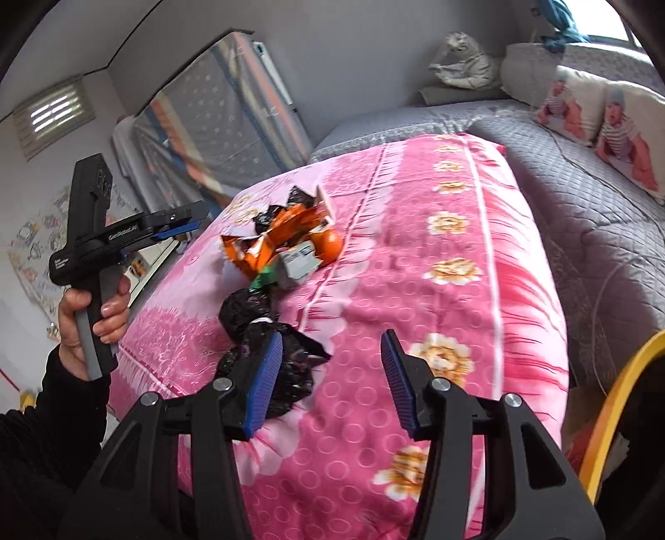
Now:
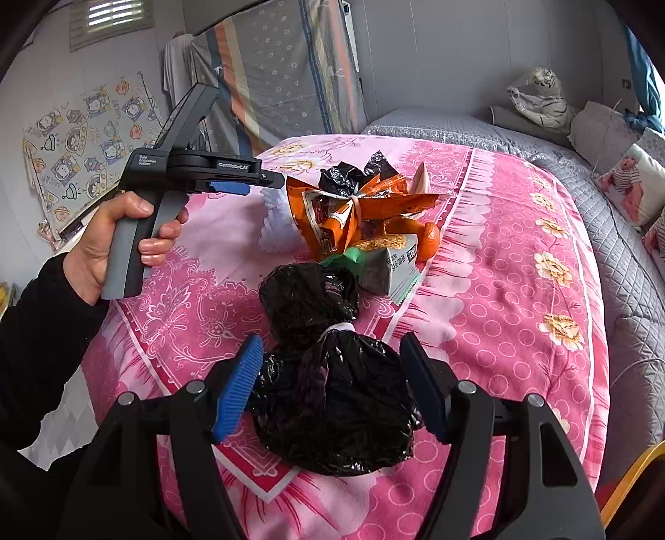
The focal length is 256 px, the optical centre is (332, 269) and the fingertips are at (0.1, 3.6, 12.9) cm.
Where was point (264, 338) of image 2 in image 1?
[230, 345]
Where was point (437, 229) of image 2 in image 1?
[338, 232]
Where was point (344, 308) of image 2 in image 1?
[258, 308]
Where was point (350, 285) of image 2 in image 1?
[268, 294]
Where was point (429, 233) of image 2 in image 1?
[328, 237]
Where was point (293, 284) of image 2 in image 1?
[232, 304]
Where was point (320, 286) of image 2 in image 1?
[245, 300]
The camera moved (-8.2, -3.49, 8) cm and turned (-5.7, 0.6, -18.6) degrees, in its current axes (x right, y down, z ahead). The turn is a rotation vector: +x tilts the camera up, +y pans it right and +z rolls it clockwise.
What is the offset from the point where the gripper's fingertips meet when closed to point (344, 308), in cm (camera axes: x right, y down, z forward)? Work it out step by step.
In image 1: (258, 308)
Lens distortion: small
Corrected for the turn = (258, 308) rotated by (5.7, -0.6, 18.6) degrees = (251, 257)
Disparity in x = 251 - 344 = -93 px
Pixels from centre = 251 - 332 = -81 px
Depth = (focal length × move right - pixels from centre × move ahead) / disparity = (256 × (-8.2) - (-81) × 8) / (-93) = (-2099.2 - (-648)) / (-93) = -1451.2 / (-93) = 15.6 cm
Right of the camera = (x - centre x) × depth / focal length = (344 - 332) × 15.6 / 256 = 0.7 cm
Down from the camera = (y - centre y) × depth / focal length = (308 - 269) × 15.6 / 256 = 2.4 cm
Offset = (right, down, depth) - fingertips = (0.7, 2.4, 15.6) - (0.1, 3.6, 12.9) = (0.6, -1.2, 2.7) cm
Between the fingers? no
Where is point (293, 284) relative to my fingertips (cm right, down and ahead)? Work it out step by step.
In image 1: (232, 304)
Lens distortion: too large to triangulate
Depth ≈ 16.8 cm
Right of the camera = (x - centre x) × depth / focal length = (293 - 332) × 16.8 / 256 = -2.6 cm
Down from the camera = (y - centre y) × depth / focal length = (284 - 269) × 16.8 / 256 = 1.0 cm
Offset = (right, down, depth) - fingertips = (-2.6, 1.0, 16.8) - (0.1, 3.6, 12.9) = (-2.7, -2.6, 3.9) cm
Between the fingers? no
